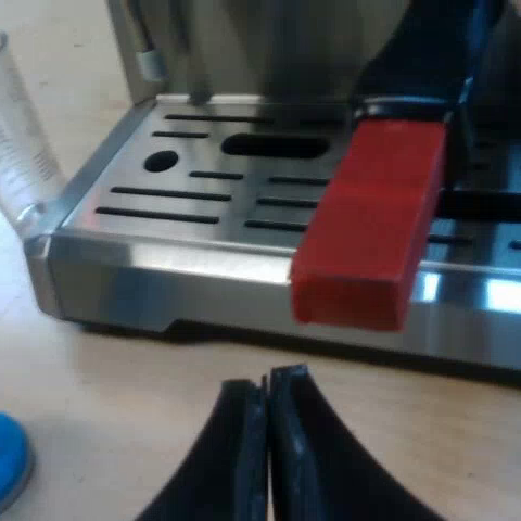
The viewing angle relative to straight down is 47 degrees.
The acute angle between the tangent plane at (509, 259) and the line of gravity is 88 degrees.
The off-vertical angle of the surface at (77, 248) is 62 degrees.
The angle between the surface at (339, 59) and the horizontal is 89 degrees.
